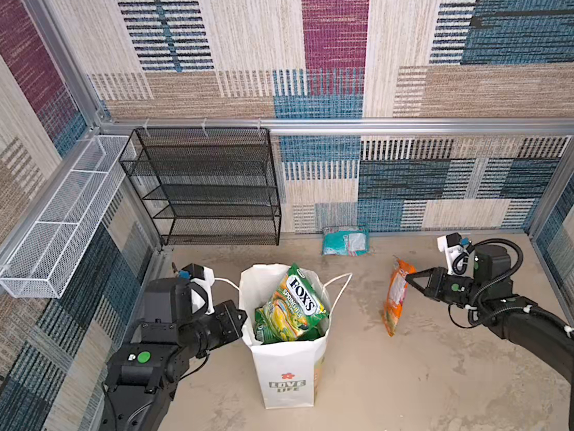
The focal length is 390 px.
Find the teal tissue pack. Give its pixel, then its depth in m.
(334, 242), 1.187 m
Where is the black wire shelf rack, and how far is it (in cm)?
(199, 186), 112.5 cm
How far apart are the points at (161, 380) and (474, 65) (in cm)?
89.7
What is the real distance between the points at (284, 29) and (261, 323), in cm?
62.1
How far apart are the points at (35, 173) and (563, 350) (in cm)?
97.1
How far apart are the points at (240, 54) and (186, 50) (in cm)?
11.2
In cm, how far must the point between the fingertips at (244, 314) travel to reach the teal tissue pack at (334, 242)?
50.2
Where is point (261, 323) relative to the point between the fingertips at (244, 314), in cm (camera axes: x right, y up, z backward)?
1.3, -3.2, -11.3
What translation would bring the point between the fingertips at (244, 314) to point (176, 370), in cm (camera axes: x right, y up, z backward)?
-3.4, -4.7, 24.3
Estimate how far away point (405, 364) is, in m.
0.97
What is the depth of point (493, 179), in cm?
115.2
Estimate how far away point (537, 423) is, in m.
0.87
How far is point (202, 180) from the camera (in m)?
1.12
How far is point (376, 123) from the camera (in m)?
0.99
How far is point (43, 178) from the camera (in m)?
0.78
